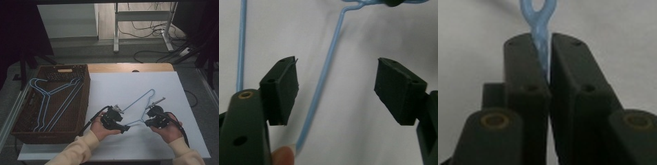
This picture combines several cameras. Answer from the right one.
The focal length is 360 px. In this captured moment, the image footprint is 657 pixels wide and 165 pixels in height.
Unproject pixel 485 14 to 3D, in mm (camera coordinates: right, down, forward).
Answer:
(-27, -29, 148)

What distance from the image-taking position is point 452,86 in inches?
5.84

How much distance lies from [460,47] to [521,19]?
0.028 meters

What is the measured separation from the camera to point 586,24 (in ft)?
0.490

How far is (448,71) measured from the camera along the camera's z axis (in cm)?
14.8

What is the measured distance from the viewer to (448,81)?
148 mm

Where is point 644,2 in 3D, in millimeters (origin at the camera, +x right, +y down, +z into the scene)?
(39, -33, 150)

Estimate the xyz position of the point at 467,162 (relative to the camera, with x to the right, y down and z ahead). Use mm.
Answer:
(-13, 12, 56)

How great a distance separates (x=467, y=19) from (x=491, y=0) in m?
0.013

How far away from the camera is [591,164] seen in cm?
7.7

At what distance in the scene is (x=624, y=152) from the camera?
0.208 ft

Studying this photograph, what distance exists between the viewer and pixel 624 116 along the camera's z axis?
7.3 centimetres

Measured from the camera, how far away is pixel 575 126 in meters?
0.074

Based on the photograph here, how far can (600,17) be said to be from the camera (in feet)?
0.490
